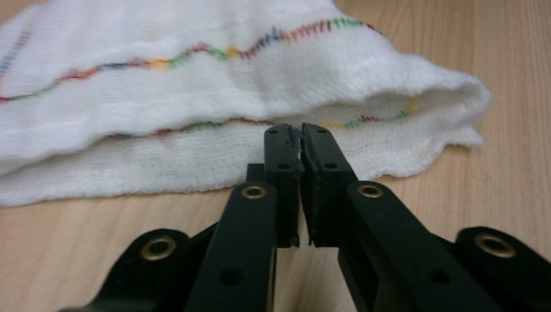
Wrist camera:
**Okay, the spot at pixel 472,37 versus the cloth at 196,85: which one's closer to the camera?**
cloth at 196,85

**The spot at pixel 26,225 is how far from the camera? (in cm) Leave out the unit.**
10.4

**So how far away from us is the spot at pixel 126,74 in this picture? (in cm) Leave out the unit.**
12.0

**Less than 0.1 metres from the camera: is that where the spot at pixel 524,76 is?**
No.

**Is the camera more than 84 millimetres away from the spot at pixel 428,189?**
Yes.

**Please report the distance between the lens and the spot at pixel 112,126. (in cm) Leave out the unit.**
11.2

